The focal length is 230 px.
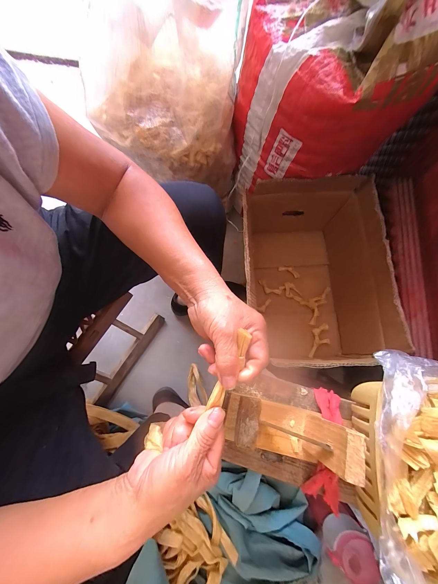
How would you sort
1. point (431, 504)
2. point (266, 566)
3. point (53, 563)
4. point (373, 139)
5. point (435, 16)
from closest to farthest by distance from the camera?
point (53, 563), point (431, 504), point (435, 16), point (373, 139), point (266, 566)

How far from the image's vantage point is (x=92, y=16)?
386 millimetres

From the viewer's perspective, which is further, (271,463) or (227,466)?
(227,466)

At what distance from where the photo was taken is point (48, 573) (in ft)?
0.609

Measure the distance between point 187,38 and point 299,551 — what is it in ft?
3.798

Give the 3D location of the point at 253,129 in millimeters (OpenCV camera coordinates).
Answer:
(78, -367, 509)

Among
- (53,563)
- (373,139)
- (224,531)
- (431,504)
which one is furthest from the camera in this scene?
(224,531)

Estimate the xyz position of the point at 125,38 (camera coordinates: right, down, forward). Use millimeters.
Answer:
(-175, -472, 422)

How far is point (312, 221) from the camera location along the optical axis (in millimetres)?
744

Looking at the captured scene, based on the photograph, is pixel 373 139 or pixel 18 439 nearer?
pixel 18 439

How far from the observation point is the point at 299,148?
45.6cm

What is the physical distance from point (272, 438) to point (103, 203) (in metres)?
0.368

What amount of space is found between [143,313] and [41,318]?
1.512 ft

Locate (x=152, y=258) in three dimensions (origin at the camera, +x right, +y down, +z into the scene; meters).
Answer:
(-0.083, -0.041, 0.282)

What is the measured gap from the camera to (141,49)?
1.511 feet

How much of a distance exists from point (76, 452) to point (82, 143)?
0.382 meters

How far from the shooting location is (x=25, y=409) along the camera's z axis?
12.11 inches

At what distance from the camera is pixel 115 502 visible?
0.682ft

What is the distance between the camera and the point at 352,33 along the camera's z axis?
37.2 centimetres

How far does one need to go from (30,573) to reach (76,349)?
11.91 inches

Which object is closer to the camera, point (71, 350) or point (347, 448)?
point (347, 448)

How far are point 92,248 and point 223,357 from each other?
28.5cm

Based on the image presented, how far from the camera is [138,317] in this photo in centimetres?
73.5
